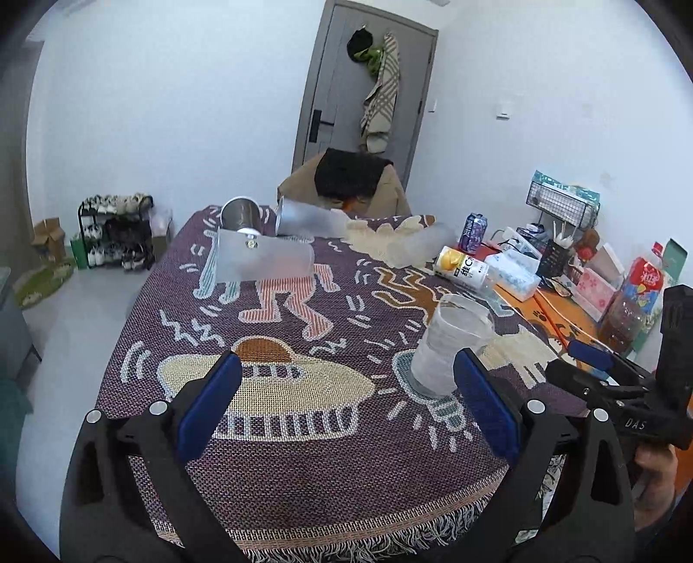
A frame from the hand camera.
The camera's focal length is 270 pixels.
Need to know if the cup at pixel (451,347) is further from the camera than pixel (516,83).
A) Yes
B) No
B
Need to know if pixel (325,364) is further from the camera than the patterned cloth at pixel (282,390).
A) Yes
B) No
A
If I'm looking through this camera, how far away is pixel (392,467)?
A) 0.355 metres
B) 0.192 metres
B
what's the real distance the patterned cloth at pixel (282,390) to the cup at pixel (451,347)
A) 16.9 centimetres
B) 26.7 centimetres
A
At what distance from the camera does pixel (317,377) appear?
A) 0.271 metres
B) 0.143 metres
A
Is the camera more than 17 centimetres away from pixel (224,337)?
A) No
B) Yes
B
